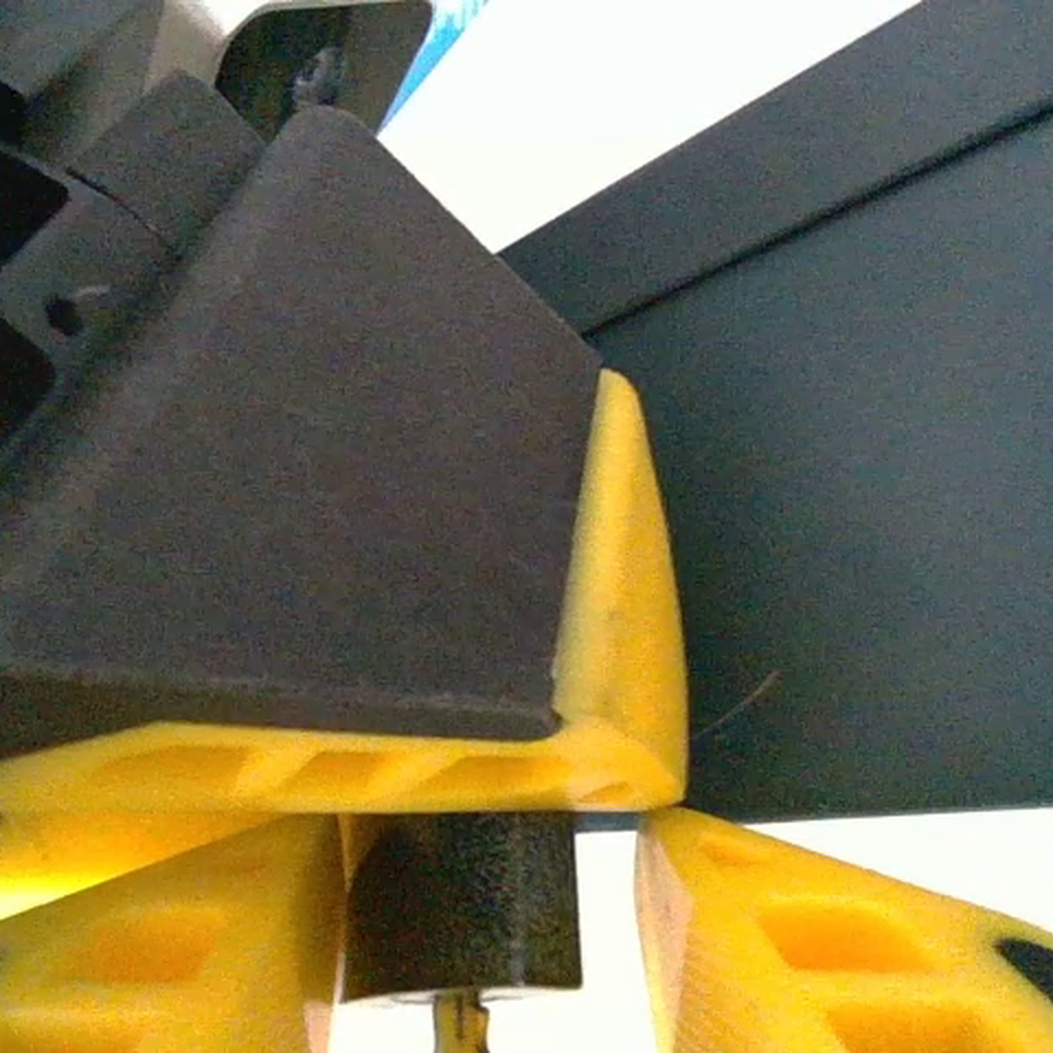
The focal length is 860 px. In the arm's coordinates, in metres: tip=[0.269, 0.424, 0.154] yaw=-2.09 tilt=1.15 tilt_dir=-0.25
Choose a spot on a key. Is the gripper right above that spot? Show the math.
Key: at (459, 1014)
Spot straight below the gripper: (488, 854)
Gap right in the picture ~ -0.004 m
Gap up in the picture ~ -0.016 m
Picture right, in the arm's axes = (cos(yaw), sin(yaw)) = (cos(-2.09), sin(-2.09)) = (-0.496, -0.868)
Picture up, in the arm's axes = (-sin(yaw), cos(yaw)) = (0.868, -0.496)
Move = gap right * picture right + gap up * picture up = -0.004 * (-0.496, -0.868) + (-0.016) * (0.868, -0.496) = (-0.012, 0.011) m
New position = tip + move = (0.269, 0.424) + (-0.012, 0.011) = (0.257, 0.435) m
Length of the move = sqrt((-0.012)**2 + 0.011**2) = 0.016 m
Lined up (within 0.02 m)? 0.016 < 0.02, so yes
